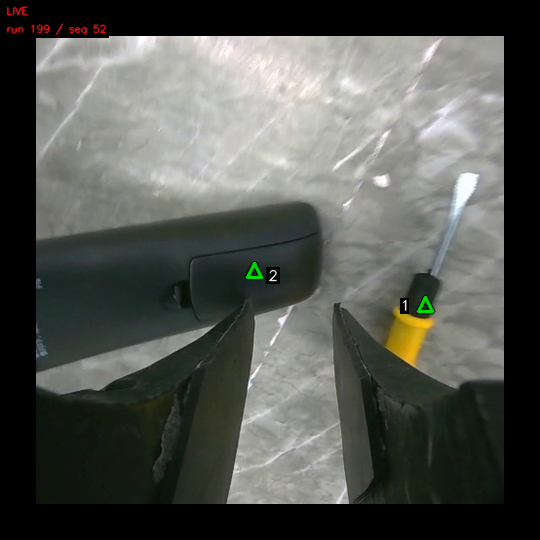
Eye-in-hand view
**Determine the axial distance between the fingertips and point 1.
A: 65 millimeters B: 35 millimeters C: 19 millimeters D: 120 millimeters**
C

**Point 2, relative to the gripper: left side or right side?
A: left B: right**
A

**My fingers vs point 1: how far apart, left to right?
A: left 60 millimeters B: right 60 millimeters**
B

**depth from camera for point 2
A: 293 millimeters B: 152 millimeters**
B

